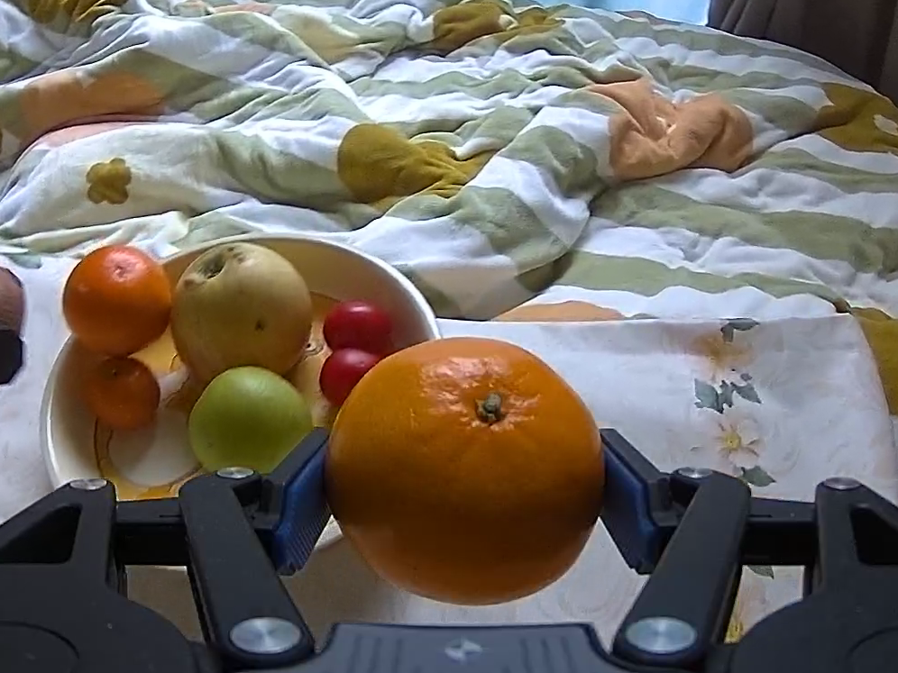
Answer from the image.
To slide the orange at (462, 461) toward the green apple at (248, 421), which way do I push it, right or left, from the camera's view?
left

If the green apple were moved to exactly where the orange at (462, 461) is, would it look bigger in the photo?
yes

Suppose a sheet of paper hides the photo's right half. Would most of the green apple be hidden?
no

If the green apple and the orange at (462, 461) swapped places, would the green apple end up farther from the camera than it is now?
no

